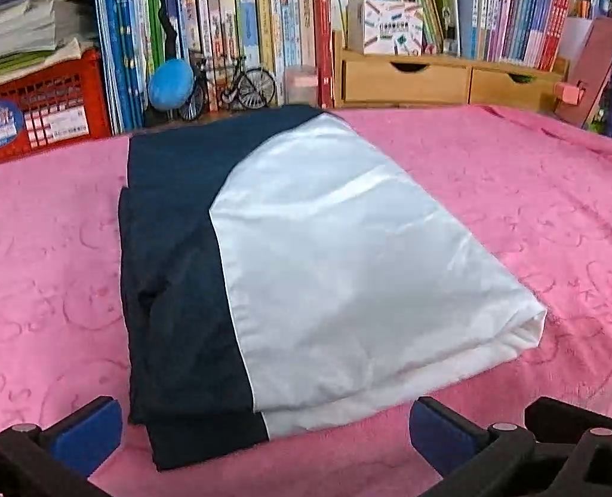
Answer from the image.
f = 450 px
Q1. What distance separates pixel column 174, row 386 from the camera? Measure in m. Answer in JSON.
A1. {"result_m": 0.172}

Q2. What distance separates pixel column 418, row 233 from the camera? Measure in m. Answer in JSON.
A2. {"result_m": 0.277}

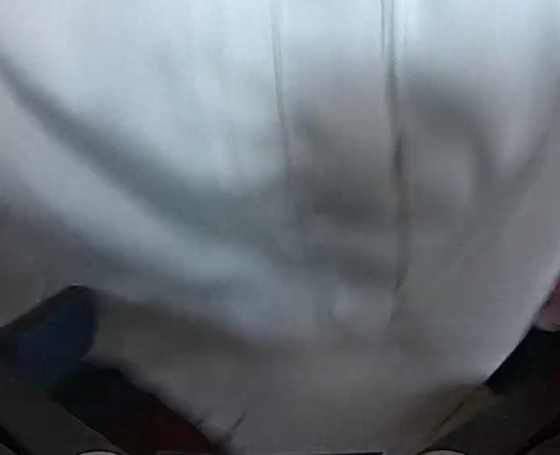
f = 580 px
Q3. What distance separates pixel column 320, row 5 from the camera? Measure in m. Answer in JSON.
A3. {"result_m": 0.076}

Q4. What distance separates pixel column 35, row 116 from the camera? Measure in m. Answer in JSON.
A4. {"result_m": 0.102}

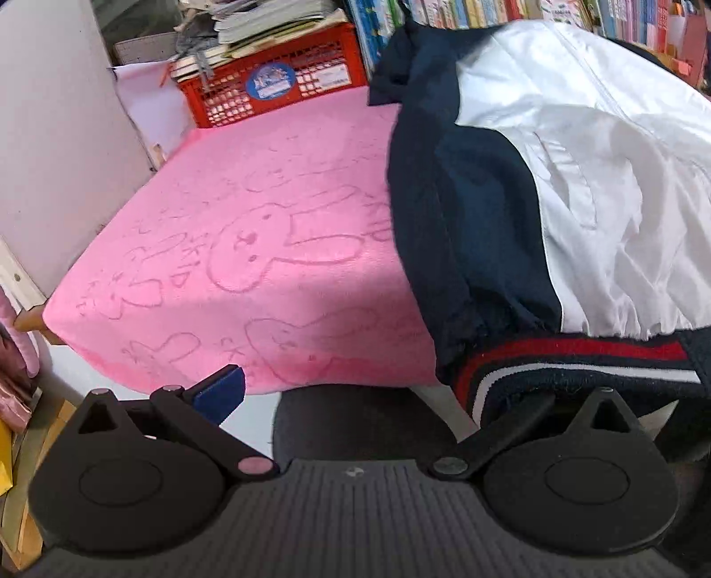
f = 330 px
Q5. What distance separates pixel column 143, row 267 from the camera? Measure in m. Answer in JSON.
A5. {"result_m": 0.210}

Q6. What distance separates pixel column 327, row 83 from the camera? Measure in m. Answer in JSON.
A6. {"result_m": 0.551}

